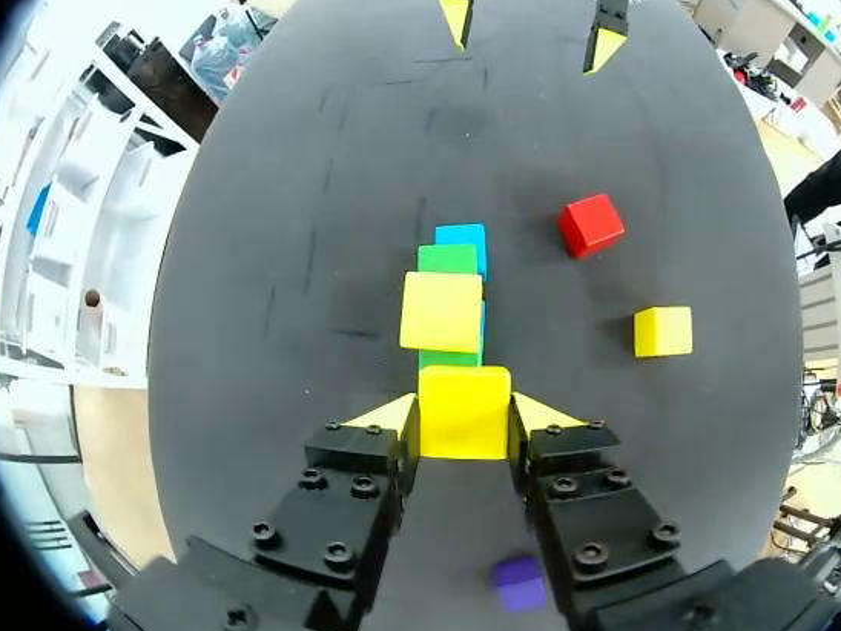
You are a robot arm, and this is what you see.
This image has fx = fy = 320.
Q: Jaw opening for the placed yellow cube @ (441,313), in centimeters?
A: 3.0cm wide.
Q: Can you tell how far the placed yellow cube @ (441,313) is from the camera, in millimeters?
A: It's roughly 123mm from the lens.
